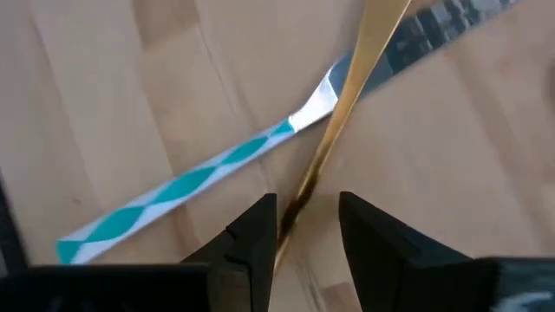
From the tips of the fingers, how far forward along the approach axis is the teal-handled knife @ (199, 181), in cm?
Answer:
0.7 centimetres
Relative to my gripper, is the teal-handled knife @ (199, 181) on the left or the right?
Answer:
left
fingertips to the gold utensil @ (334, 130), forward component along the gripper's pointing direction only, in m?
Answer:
0.009 metres
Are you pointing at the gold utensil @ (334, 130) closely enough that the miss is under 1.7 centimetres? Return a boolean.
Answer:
false
